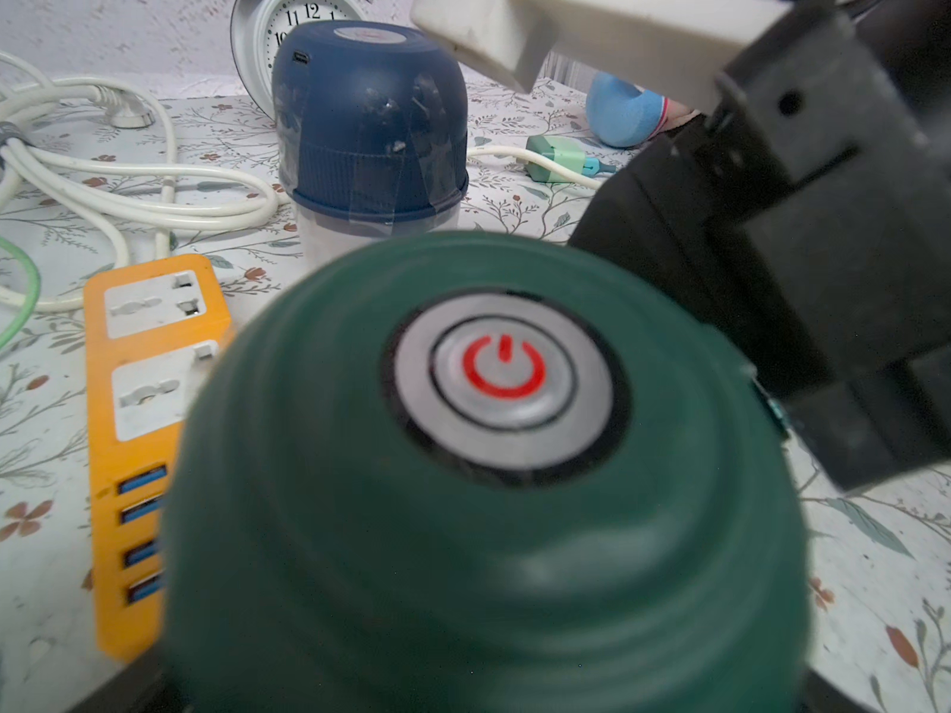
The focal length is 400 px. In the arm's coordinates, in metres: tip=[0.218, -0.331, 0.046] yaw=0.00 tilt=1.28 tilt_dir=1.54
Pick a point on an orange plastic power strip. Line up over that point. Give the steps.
Orange plastic power strip: at (157, 318)
Going straight down, the gripper lands at: (463, 629)
Offset right in the image ≈ -0.127 m
Offset up in the image ≈ 0.091 m
Image right, in the arm's axes = (cos(yaw), sin(yaw)) = (cos(0.00), sin(0.00)) = (1.000, 0.000)
Image up, in the arm's axes = (-sin(yaw), cos(yaw)) = (0.000, 1.000)
Move = offset right × image right + offset up × image up = -0.127 × (1.000, 0.000) + 0.091 × (0.000, 1.000) = (-0.127, 0.091) m
New position = tip + move = (0.218, -0.331) + (-0.127, 0.091) = (0.091, -0.240) m
Length of the move = √((-0.127)² + 0.091²) = 0.156 m
Lined up to begin with (within 0.02 m)? 0.156 ≥ 0.02, so no
